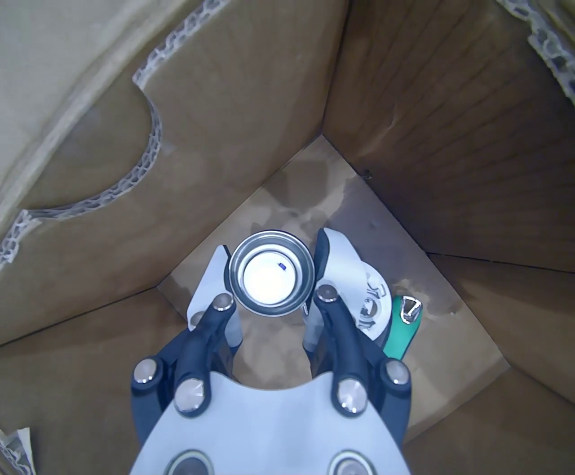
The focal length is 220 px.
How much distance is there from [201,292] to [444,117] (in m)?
0.125

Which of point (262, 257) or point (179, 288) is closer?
point (262, 257)

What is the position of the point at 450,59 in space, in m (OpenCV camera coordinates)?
(0.056, -0.059, 0.064)

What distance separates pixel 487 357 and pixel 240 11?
0.303 metres

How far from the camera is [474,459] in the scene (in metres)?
0.155

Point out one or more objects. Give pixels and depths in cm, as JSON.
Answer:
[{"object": "small metal can", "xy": [270, 280], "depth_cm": 10.1}]

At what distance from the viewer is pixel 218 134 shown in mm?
92

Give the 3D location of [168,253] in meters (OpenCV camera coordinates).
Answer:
(-0.086, 0.012, 0.169)

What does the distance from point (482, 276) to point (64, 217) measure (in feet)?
0.722

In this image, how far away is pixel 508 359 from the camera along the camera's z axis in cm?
18.4

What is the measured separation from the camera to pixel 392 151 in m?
0.128

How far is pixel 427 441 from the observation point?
0.192m

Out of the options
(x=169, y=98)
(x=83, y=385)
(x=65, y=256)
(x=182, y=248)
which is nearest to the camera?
(x=169, y=98)

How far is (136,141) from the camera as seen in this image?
67mm

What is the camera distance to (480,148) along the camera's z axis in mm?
78

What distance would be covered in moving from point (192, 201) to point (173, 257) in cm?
7.9

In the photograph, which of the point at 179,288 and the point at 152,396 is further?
the point at 179,288

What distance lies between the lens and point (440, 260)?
0.173m
